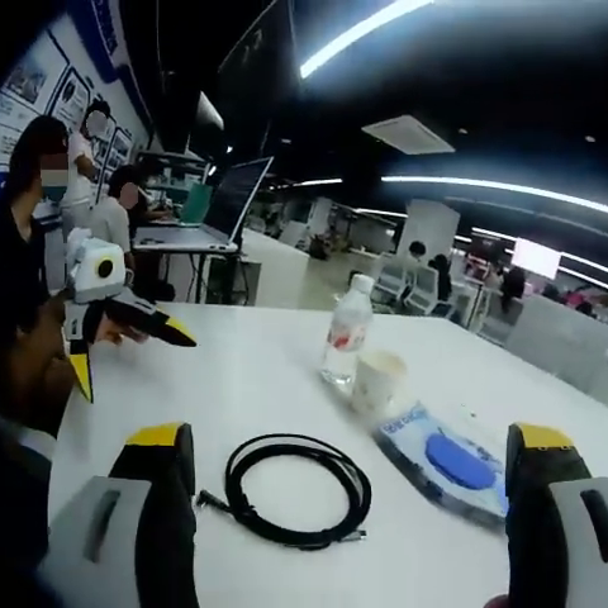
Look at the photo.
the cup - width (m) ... 0.063
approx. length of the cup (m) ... 0.093
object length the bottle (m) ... 0.178
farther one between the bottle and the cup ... bottle
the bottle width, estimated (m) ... 0.051
